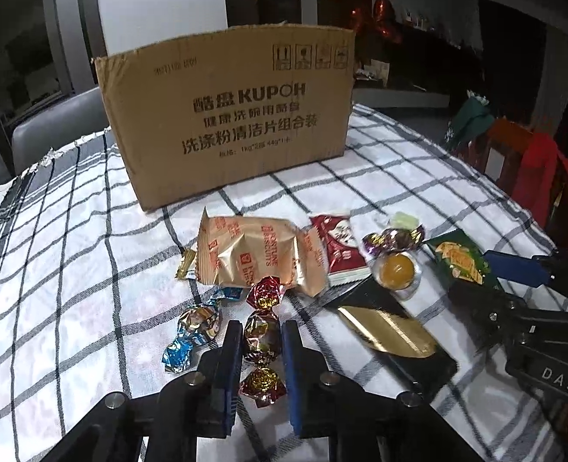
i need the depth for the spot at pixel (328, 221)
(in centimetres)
~19.6 cm
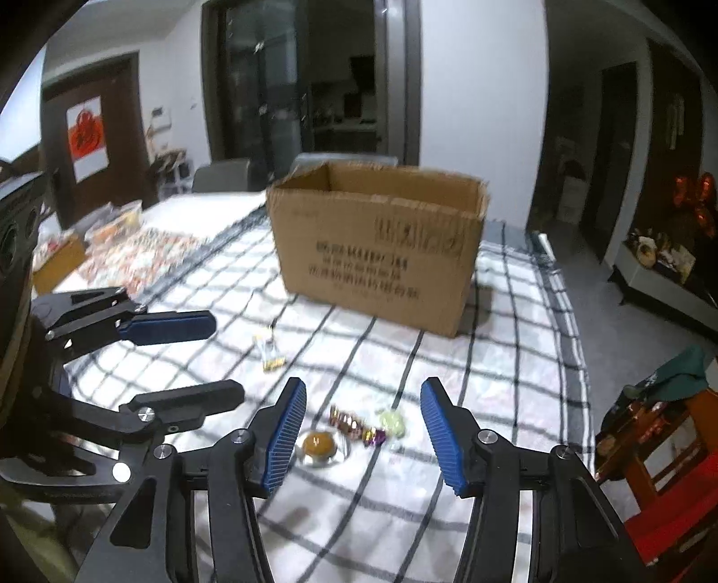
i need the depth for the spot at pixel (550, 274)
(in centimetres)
~41.3 cm
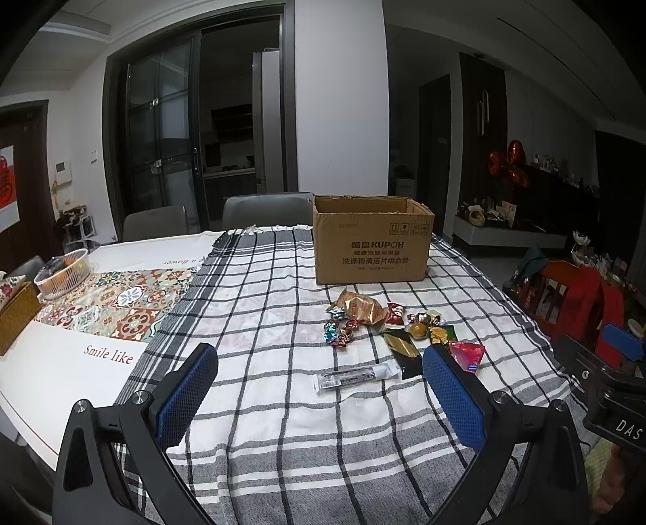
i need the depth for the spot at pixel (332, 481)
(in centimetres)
~17.8 cm
